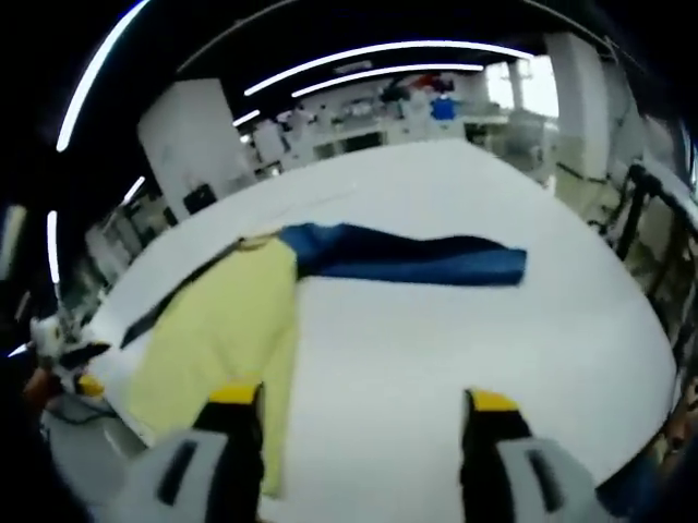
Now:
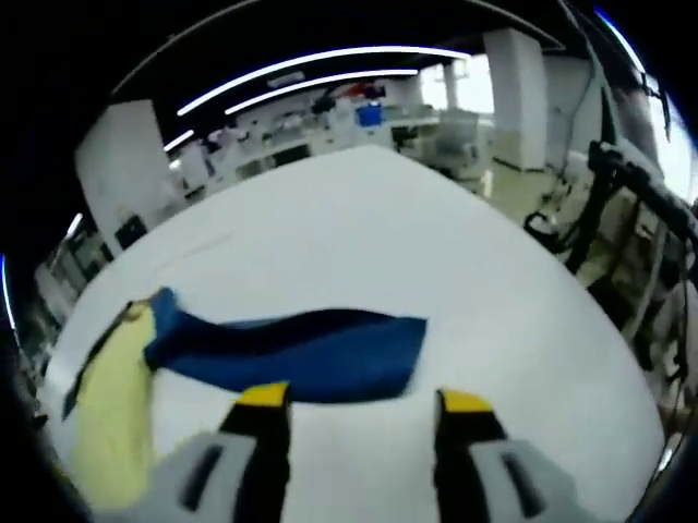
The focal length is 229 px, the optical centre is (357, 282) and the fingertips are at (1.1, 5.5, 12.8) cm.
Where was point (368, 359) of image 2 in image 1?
[493, 263]
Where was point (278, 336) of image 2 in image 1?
[423, 251]
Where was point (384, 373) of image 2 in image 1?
[503, 272]
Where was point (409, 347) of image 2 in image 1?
[518, 260]
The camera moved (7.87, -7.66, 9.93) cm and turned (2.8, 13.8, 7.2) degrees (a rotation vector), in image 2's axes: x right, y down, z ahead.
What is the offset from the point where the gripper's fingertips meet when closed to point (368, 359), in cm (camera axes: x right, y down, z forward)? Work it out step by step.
Match in image 1: (493, 263)
Lens distortion: too large to triangulate
Estimated depth ≈ 15.1 cm
Right of the camera = (x - centre x) · depth / focal length = (368 - 357) · 15.1 / 229 = 0.7 cm
Down from the camera = (y - centre y) · depth / focal length = (359 - 282) · 15.1 / 229 = 5.1 cm
From the fingertips = (right, down, depth) - fingertips = (0.7, 5.1, 15.1) - (1.1, 5.5, 12.8) = (-0.4, -0.4, 2.3) cm
Between the fingers? no
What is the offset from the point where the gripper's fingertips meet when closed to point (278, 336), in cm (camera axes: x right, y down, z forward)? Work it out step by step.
Match in image 1: (423, 251)
Lens distortion: too large to triangulate
Estimated depth ≈ 17.8 cm
Right of the camera ≈ -6.6 cm
Down from the camera ≈ 4.4 cm
From the fingertips = (right, down, depth) - fingertips = (-6.6, 4.4, 17.8) - (1.1, 5.5, 12.8) = (-7.7, -1.1, 5.0) cm
Between the fingers? no
